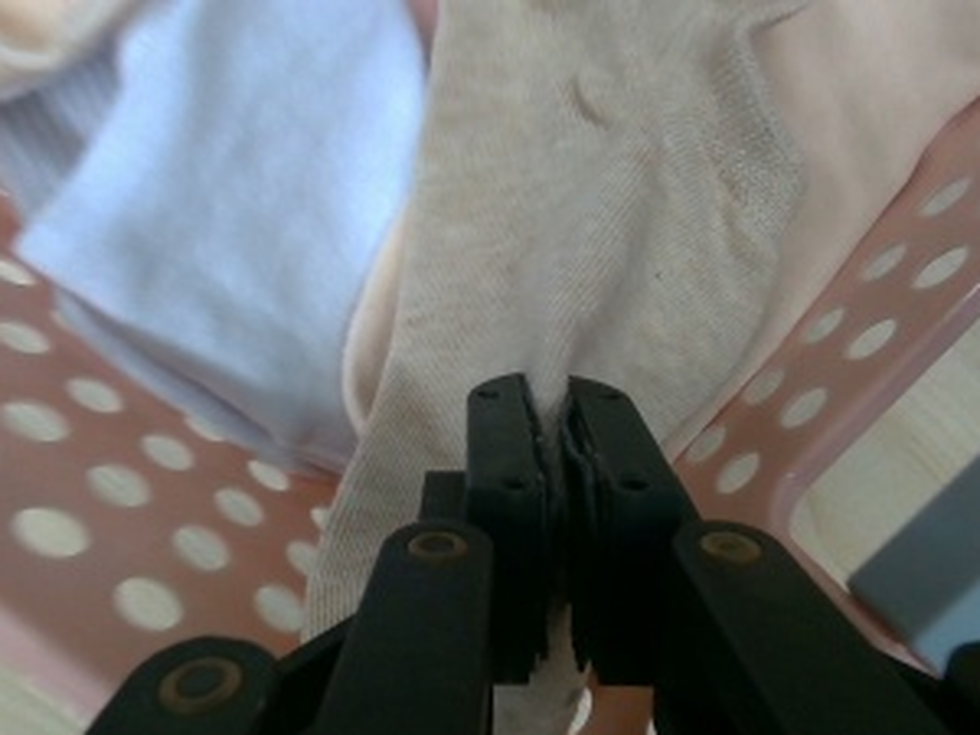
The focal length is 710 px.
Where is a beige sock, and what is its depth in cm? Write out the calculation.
Position in the image: (609, 191)
Endpoints: (399, 282), (737, 359)
Size in pixels = √((737 - 399)² + (359 - 282)²) = 347 px
True size ≈ 6.1 cm
Distance from the camera = focal length · true size / size in pixels = 710 · 6.1 / 347 = 12.5 cm
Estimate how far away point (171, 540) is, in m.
0.10
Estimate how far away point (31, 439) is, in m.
0.10
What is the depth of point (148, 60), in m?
0.11
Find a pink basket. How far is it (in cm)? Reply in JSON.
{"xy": [96, 534], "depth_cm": 9.5}
